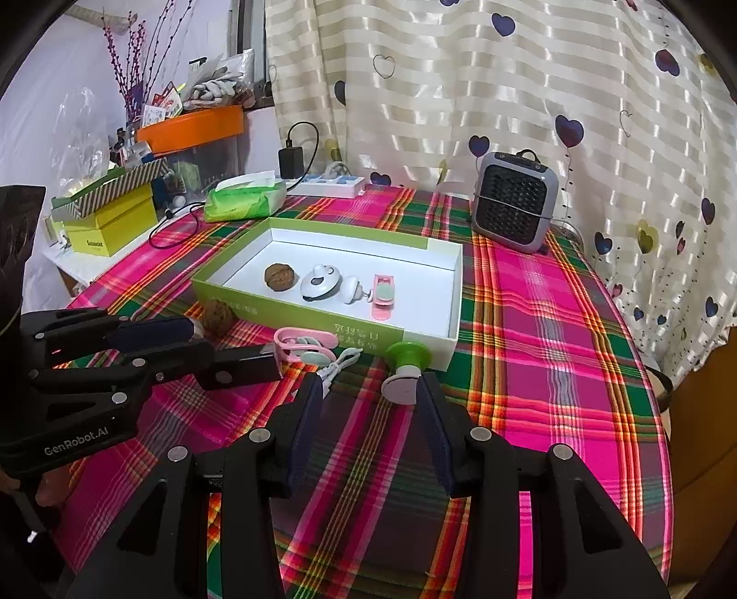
Which one's nearer, the spot at column 202, row 322 or the green-and-white box at column 429, row 244? Use a full sentence.
Out of the spot at column 202, row 322 and the green-and-white box at column 429, row 244, closest to the camera is the spot at column 202, row 322.
Depth estimate for the spot at column 183, row 297, please. Use a full sentence.
Looking through the camera, the spot at column 183, row 297 is about 269 mm away.
What is the distance between the camera and the spot at column 351, row 479? Use a full sentence.
The camera depth at the spot at column 351, row 479 is 145 mm.
Which is at less depth: the spot at column 241, row 144 or the spot at column 194, row 237? Use a full sentence.
Checking the spot at column 241, row 144 against the spot at column 194, row 237, the one with less depth is the spot at column 194, row 237.
i need the depth for the spot at column 303, row 161
Use a full sentence.
The camera is separated from the spot at column 303, row 161 by 582 mm.
